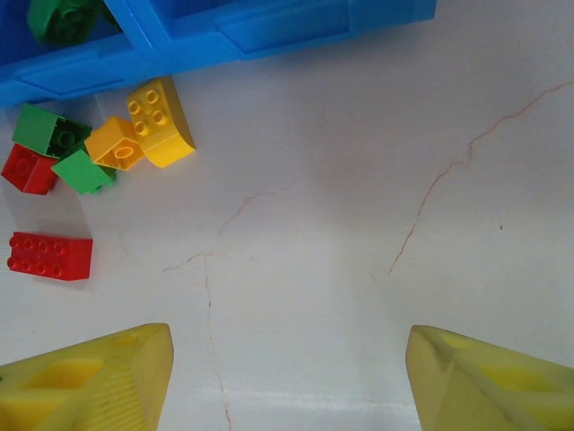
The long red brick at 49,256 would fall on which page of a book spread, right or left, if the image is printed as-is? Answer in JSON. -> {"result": "left"}
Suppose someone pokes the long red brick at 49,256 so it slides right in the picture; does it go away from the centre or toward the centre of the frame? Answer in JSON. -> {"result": "toward the centre"}
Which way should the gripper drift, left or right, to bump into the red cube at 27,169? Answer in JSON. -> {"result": "left"}
